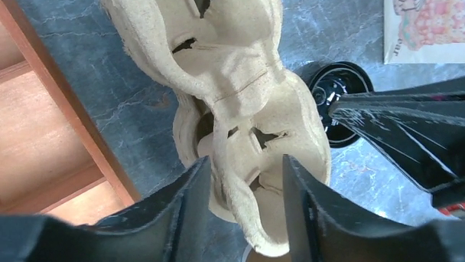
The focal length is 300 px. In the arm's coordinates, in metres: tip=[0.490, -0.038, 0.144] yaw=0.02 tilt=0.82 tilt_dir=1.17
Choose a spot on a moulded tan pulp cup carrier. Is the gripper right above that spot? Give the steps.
Moulded tan pulp cup carrier: at (230, 67)
Going straight down, the gripper lands at: (230, 153)
Error right in the picture ≈ 0.001 m
Error up in the picture ≈ 0.047 m
Picture right, in the arm's axes = (cos(yaw), sin(yaw)) = (cos(0.02), sin(0.02)) = (1.000, 0.020)
Picture up, in the arm's axes = (-sin(yaw), cos(yaw)) = (-0.020, 1.000)
Move = error right × picture right + error up × picture up = 0.001 × (1.000, 0.020) + 0.047 × (-0.020, 1.000) = (0.000, 0.047) m
Target = tip + move = (0.490, -0.038) + (0.000, 0.047) = (0.490, 0.009) m
Distance to move = √(0.000² + 0.047²) = 0.047 m
Lined up (within 0.02 m)? 0.047 ≥ 0.02, so no
